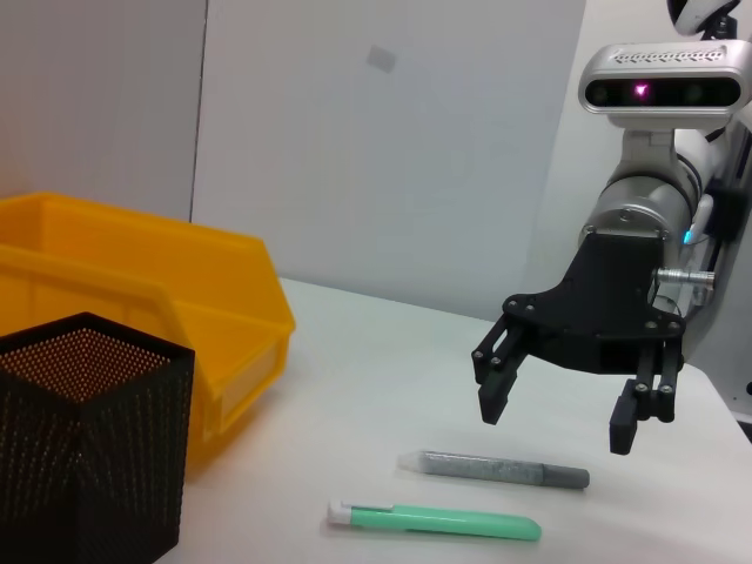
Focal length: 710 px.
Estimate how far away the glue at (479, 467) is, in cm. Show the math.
Actual size ≈ 12.9 cm
Endpoints: (398, 459), (589, 479)
Size in pixels = √((589 − 398)² + (479 − 459)²) = 192 px
Distance from the camera = focal length × actual size ÷ size in pixels = 710 × 12.9 ÷ 192 = 47.7 cm
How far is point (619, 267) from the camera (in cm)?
38.5
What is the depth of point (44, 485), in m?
0.301
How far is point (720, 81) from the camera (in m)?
0.372
